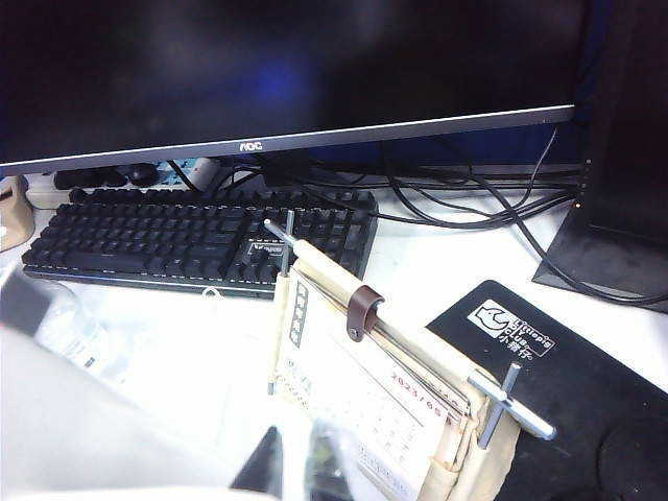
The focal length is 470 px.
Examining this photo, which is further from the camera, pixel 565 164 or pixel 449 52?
pixel 565 164

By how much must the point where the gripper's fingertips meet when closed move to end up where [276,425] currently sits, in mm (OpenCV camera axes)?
(-47, 116, 317)

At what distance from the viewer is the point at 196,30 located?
407mm

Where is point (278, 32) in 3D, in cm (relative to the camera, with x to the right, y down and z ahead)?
(-5.3, -18.3, 40.5)

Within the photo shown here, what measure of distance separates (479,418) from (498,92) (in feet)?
0.966

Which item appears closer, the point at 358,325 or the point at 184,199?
the point at 358,325

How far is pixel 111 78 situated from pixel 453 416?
1.360 feet

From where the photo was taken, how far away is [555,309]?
45.6cm

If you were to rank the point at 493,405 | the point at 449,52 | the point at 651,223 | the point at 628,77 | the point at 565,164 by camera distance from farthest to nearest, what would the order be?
the point at 565,164 → the point at 651,223 → the point at 449,52 → the point at 628,77 → the point at 493,405

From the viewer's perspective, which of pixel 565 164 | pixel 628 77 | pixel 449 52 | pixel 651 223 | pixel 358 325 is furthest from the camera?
pixel 565 164

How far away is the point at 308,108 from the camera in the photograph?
1.486 feet

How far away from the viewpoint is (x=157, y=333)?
0.507m

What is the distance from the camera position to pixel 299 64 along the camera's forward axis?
0.423 m

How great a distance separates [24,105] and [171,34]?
7.17 inches

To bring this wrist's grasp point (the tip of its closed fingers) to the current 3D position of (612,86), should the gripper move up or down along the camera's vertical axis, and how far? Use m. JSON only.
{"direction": "up", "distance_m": 0.165}

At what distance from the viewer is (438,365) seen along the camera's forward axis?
27.7cm

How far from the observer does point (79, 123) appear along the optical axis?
1.578ft

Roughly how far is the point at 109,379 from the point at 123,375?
0.58 inches

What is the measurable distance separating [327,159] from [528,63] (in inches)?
12.35

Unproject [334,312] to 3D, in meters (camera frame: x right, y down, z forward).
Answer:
(-0.004, 0.045, 0.334)

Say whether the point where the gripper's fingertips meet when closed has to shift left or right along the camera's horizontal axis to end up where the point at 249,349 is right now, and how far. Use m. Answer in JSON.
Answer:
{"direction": "left", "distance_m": 0.081}

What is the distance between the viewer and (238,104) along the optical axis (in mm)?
455

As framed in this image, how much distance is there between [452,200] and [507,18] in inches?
9.49

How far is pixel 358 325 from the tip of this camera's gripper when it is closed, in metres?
0.215

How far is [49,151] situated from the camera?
509 mm

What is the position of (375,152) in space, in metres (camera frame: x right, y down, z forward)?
(0.047, -0.130, 0.641)

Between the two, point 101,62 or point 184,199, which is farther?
point 184,199
